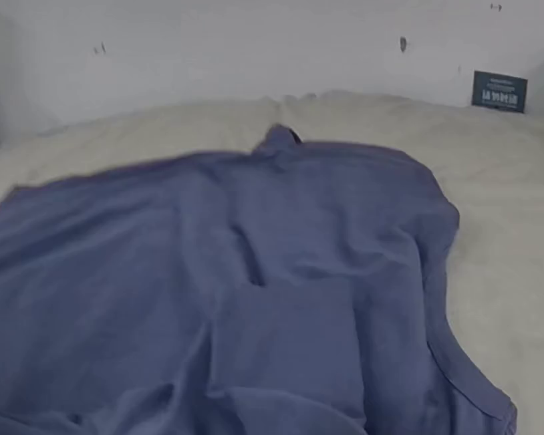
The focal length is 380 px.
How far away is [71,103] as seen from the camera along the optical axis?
1.315 metres

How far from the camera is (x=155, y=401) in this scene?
8.12 inches

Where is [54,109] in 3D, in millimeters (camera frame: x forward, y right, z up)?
(1336, -843, 461)

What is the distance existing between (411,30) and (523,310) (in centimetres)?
103.4

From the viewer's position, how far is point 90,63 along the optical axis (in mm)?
1239

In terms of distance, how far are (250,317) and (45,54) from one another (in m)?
1.494

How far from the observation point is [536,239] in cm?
30.3

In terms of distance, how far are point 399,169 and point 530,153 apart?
31.3 cm

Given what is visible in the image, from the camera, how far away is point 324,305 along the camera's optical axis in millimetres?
259

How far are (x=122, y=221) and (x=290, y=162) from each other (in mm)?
194

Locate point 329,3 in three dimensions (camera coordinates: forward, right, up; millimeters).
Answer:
(1033, 142, 647)

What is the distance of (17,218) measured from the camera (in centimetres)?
44.2

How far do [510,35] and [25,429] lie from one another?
134.4 cm

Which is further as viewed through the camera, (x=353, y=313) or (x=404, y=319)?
(x=353, y=313)

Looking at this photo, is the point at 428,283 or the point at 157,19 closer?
the point at 428,283

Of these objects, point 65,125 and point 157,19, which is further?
point 65,125

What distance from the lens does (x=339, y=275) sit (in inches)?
10.16

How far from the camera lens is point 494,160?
0.489m

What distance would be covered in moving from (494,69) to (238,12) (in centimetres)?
78.3

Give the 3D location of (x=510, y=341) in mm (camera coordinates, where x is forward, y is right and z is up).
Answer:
(202, 153, -74)

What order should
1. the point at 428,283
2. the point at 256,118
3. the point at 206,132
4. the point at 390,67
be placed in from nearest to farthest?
the point at 428,283
the point at 206,132
the point at 256,118
the point at 390,67

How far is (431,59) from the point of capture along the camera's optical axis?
1037 mm

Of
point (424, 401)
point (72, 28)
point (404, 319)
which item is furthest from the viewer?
point (72, 28)
